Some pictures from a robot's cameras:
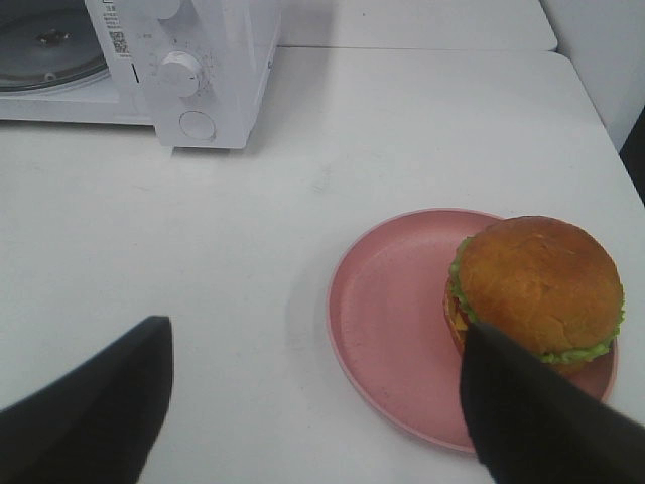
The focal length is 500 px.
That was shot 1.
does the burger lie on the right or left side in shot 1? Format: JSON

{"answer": "right"}

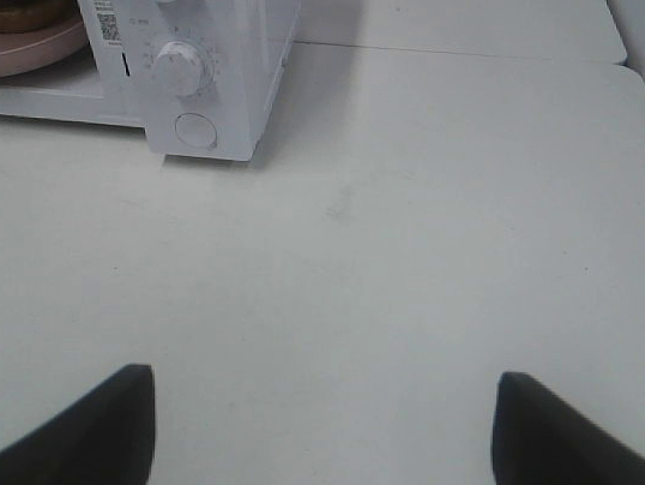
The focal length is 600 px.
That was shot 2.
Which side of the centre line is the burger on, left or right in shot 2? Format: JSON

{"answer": "left"}

